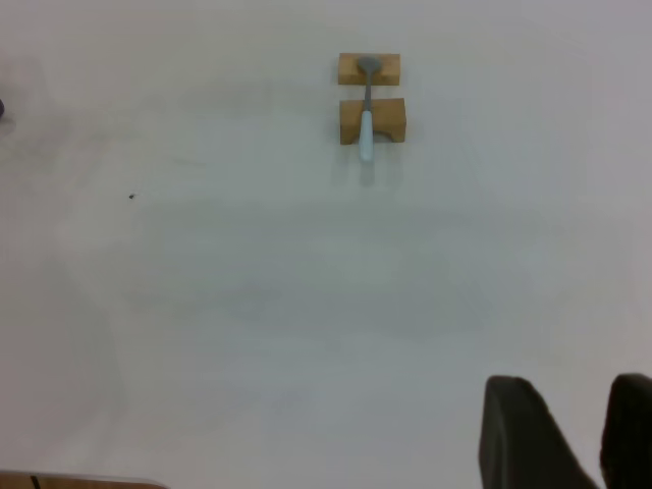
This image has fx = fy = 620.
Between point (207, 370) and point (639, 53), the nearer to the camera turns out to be point (207, 370).
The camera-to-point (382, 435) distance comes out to 45.1 centimetres.
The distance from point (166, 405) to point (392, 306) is 19.1 centimetres.
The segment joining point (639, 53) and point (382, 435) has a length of 47.5 centimetres.
